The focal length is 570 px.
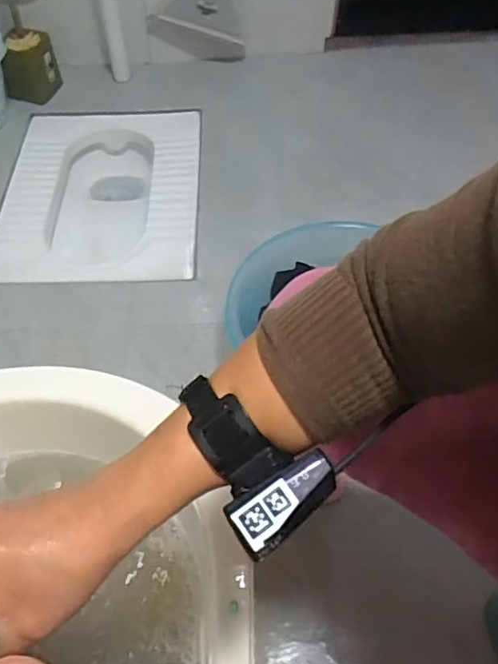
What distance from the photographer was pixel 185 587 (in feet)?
2.130

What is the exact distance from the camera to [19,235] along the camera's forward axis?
119.3 centimetres

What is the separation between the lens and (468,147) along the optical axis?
145.1 cm

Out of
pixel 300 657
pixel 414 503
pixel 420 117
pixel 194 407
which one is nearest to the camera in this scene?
pixel 194 407

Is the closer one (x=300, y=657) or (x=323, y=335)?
(x=323, y=335)

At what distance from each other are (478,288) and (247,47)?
1427 millimetres

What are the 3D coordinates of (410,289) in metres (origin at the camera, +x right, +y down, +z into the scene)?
(0.083, -0.023, 0.304)

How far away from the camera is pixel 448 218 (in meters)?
0.293

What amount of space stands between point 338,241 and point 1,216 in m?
0.724

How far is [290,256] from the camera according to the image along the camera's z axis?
995mm

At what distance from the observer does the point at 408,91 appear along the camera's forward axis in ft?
5.103

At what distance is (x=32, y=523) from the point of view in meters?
0.338

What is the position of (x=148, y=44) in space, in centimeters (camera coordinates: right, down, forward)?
(-27.6, -78.9, 149.8)

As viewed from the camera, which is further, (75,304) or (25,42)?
(25,42)

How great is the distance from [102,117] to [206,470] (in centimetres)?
128.6

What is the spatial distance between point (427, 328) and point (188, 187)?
1.052 meters

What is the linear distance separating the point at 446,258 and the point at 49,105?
144.6cm

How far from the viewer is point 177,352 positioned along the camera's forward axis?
1000mm

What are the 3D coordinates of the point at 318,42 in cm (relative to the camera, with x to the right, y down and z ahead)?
(18.5, -77.9, 150.7)

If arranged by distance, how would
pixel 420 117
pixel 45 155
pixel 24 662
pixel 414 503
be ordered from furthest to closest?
pixel 420 117 > pixel 45 155 > pixel 414 503 > pixel 24 662

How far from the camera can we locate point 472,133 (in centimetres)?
145.5

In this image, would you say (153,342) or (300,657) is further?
(153,342)

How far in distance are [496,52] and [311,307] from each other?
153.6cm
